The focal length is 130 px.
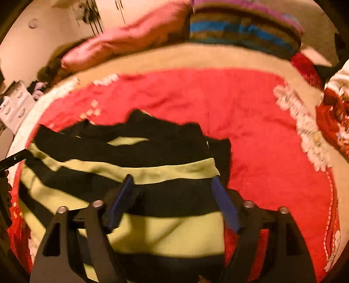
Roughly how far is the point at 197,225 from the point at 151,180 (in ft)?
0.218

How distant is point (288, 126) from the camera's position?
0.168m

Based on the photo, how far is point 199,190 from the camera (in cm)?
12.3

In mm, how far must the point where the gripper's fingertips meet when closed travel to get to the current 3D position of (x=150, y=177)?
26

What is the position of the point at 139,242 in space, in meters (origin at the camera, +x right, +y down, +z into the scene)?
(-0.033, 0.097, 0.101)

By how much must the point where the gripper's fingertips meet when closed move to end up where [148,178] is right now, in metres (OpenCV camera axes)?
(-0.028, 0.000, 0.006)

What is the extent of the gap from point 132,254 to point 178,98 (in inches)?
9.77

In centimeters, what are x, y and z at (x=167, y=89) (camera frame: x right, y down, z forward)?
(-1.2, -11.1, 26.1)

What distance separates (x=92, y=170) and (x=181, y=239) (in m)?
0.124

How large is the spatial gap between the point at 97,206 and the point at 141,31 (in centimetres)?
70.9

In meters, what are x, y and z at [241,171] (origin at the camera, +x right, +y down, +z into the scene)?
(0.083, 0.035, 0.148)

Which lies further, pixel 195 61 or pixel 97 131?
pixel 195 61

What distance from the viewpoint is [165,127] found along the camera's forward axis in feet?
0.624

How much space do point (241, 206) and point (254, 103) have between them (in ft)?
0.678

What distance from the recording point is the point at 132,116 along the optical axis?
0.673 feet

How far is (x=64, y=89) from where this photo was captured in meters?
0.483

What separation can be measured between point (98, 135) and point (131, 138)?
0.070 meters

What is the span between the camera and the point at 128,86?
0.292 m

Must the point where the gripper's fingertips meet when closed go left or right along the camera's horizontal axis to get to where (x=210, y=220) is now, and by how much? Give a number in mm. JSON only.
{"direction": "right", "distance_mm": 35}

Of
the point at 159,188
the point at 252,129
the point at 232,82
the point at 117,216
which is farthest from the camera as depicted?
the point at 232,82

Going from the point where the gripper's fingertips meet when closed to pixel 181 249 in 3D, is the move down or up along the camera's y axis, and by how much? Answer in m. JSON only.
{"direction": "down", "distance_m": 0.065}

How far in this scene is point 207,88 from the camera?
0.813 ft

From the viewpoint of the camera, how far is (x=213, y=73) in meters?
0.282

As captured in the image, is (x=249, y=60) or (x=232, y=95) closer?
(x=232, y=95)

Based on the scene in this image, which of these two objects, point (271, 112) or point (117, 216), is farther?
point (271, 112)

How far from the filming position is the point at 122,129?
8.05 inches

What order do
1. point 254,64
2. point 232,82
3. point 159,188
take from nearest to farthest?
point 159,188 → point 232,82 → point 254,64
